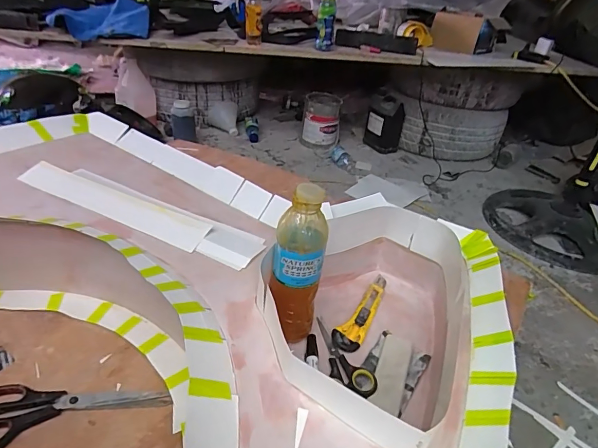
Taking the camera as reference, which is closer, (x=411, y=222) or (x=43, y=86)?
(x=411, y=222)

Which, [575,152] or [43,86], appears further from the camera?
[575,152]

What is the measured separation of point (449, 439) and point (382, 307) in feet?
0.842

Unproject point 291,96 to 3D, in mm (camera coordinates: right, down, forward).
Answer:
(-46, -730, 2336)

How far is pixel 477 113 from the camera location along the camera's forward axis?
184.2 centimetres

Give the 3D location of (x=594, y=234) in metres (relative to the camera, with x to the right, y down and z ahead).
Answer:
(0.970, 0.035, 1.335)

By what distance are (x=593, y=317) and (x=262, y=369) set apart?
1077 millimetres

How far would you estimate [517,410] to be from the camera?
2.680 ft

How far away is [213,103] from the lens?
6.335ft

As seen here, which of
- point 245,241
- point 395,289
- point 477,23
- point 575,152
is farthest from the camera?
point 575,152

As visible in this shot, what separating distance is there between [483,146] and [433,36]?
0.531 m

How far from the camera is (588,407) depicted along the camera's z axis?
849 mm

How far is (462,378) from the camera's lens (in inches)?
16.53

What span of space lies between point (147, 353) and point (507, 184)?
1.587m

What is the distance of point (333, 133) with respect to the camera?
1.819m

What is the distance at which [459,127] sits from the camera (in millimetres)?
1840

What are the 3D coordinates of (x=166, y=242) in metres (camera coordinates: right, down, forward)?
(-0.184, 0.025, 0.565)

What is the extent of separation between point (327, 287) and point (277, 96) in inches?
76.26

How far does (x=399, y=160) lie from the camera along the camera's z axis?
6.236ft

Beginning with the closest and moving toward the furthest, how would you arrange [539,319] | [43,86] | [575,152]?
[539,319] < [43,86] < [575,152]

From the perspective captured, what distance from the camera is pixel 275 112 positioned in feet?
7.232

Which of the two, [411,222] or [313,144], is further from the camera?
[313,144]

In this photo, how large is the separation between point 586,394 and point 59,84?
1.871 meters
